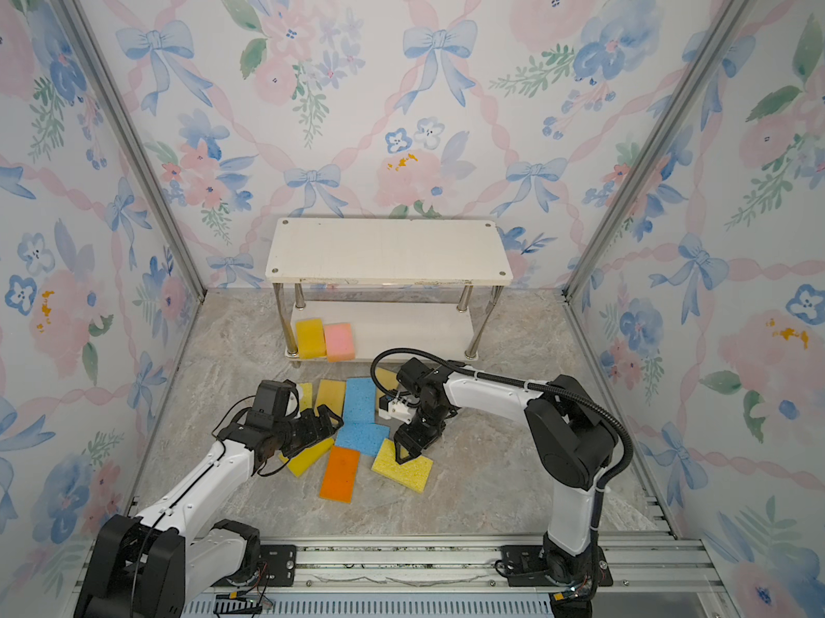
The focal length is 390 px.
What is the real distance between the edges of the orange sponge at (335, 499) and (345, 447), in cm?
11.4
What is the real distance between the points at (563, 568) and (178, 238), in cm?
116.2
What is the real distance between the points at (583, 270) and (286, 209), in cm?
89.6
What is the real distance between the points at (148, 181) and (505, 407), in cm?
94.9
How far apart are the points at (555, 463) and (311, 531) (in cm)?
51.4
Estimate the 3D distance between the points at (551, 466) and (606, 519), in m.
0.432
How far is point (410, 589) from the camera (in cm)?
73.6
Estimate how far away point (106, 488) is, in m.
0.823
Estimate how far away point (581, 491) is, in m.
0.536
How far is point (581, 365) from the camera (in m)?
1.059
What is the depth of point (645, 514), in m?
0.822
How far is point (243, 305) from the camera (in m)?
1.196
